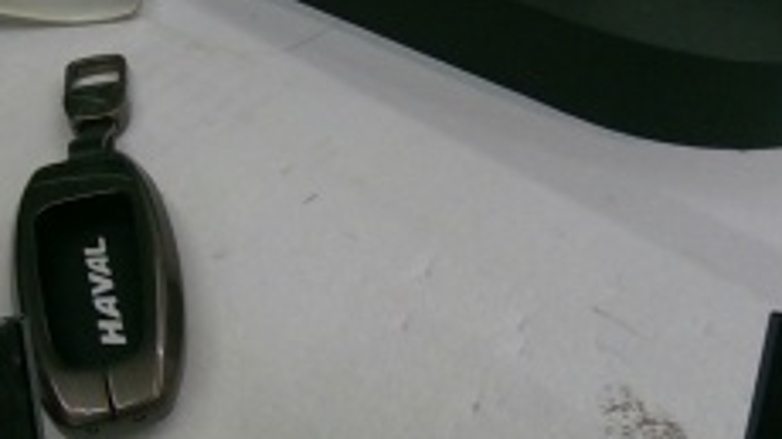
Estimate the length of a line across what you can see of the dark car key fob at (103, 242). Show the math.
Actual span ≈ 3.8 cm
Edges: (17, 262), (169, 228)
Apparent span = √((169 − 17)² + (262 − 228)²) = 156 px
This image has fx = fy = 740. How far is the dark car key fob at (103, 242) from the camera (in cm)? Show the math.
Depth = focal length × actual span ÷ apparent span = 740 × 3.8 ÷ 156 = 18.0 cm
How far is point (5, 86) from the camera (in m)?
0.259
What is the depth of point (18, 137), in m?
0.239
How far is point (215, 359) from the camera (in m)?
0.179
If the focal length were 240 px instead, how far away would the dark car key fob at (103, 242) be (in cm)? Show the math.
Depth = focal length × actual span ÷ apparent span = 240 × 3.8 ÷ 156 = 5.8 cm
